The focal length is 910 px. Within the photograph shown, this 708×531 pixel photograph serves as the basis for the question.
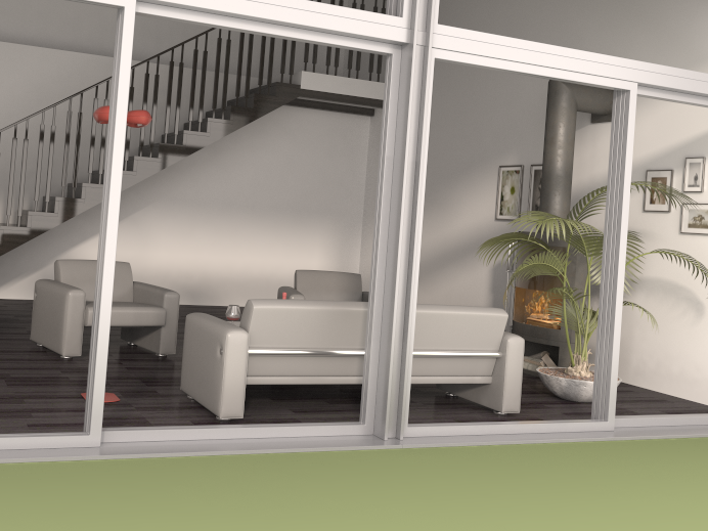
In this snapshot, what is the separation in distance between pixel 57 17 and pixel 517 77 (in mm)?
6016

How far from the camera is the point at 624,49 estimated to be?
8155mm

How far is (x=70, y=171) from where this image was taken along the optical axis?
1072cm

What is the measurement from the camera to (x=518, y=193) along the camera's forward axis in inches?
372

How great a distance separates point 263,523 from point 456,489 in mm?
1095

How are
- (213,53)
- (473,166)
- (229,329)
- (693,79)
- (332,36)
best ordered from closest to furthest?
1. (332,36)
2. (229,329)
3. (693,79)
4. (473,166)
5. (213,53)

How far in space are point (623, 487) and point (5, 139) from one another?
8.27m

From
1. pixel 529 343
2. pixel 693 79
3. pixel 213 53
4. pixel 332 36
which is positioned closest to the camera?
pixel 332 36

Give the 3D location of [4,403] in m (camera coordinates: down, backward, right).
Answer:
(0.80, -5.23, -2.03)

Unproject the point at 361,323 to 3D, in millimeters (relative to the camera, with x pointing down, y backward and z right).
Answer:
(353, -5583, 44)

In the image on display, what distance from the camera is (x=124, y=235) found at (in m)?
11.1

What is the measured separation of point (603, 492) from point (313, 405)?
6.73ft

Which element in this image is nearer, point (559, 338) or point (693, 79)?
point (693, 79)

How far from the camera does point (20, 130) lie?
410 inches

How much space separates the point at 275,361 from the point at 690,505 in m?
2.34

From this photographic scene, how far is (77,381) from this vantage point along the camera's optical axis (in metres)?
6.06

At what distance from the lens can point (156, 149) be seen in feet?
33.8

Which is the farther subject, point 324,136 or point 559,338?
point 324,136

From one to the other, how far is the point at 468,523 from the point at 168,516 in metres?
1.22

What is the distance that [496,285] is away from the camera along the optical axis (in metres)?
9.73

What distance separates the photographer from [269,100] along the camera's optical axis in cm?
1075

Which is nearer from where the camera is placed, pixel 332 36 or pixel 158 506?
pixel 158 506

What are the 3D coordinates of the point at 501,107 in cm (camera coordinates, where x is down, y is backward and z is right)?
(-170, -977, 159)
